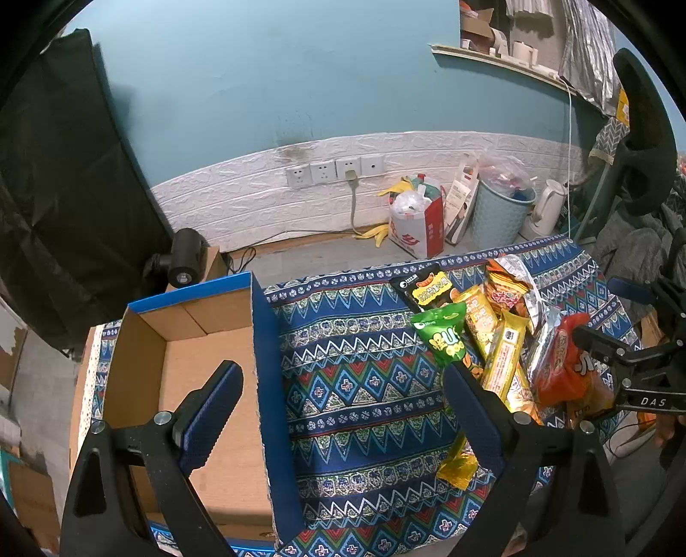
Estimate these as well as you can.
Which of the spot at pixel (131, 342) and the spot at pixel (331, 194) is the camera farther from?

the spot at pixel (331, 194)

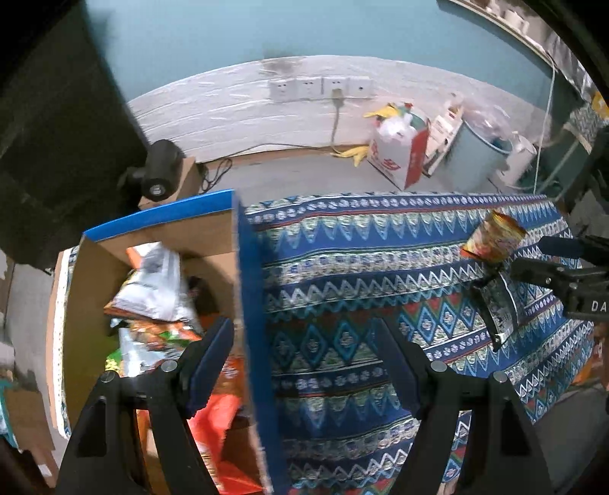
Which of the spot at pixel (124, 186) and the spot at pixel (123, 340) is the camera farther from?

the spot at pixel (124, 186)

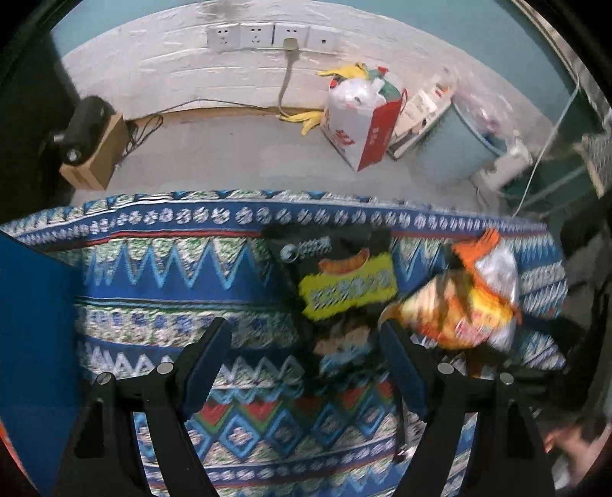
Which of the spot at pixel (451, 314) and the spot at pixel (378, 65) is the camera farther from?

the spot at pixel (378, 65)

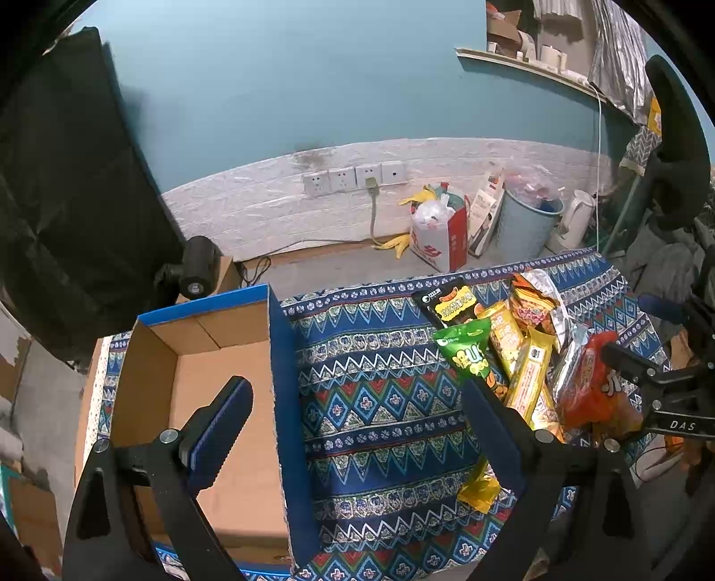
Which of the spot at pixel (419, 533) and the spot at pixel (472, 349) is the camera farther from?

the spot at pixel (472, 349)

